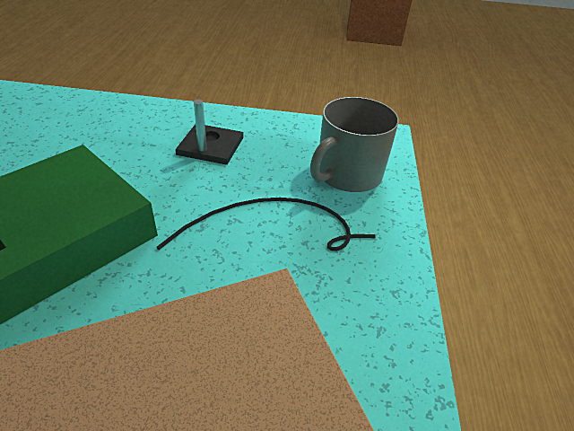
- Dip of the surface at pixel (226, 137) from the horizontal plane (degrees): 0
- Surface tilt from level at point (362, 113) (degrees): 90
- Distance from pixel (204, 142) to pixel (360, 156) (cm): 18.6
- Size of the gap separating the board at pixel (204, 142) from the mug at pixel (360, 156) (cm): 10.4
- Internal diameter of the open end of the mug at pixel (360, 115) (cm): 8.0
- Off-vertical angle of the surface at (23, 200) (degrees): 90
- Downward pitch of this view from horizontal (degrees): 43
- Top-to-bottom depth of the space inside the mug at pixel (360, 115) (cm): 6.9
